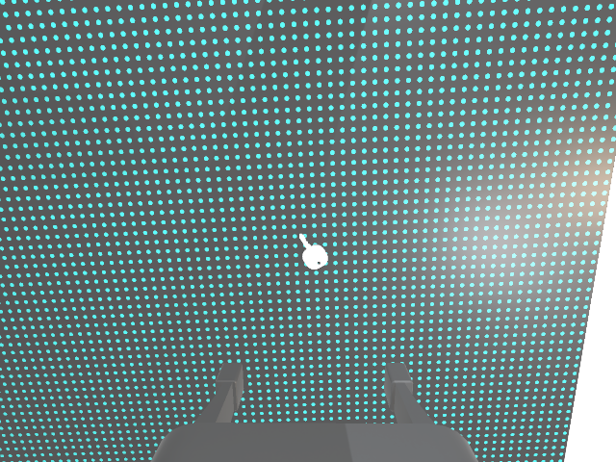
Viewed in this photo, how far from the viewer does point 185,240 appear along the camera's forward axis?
40.7 centimetres

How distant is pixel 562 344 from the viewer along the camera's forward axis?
17.10 inches

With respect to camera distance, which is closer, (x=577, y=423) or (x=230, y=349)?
(x=230, y=349)

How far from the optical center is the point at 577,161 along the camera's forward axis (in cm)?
37.9

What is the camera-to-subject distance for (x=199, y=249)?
0.409 meters

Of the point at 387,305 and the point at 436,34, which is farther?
the point at 387,305

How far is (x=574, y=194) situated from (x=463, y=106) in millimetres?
164

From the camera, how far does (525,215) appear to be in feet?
1.294

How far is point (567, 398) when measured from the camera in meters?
0.454

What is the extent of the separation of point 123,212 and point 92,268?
0.083 meters

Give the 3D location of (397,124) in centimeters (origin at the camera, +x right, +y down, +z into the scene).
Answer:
(9.7, -11.4, 37.2)

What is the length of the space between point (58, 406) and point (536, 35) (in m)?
0.724

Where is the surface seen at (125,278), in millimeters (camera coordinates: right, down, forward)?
(-221, 58, 419)

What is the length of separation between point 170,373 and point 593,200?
21.67 inches

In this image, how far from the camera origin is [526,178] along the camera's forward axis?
384mm

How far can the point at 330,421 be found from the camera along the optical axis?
18.39 inches

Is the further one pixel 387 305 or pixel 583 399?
pixel 583 399
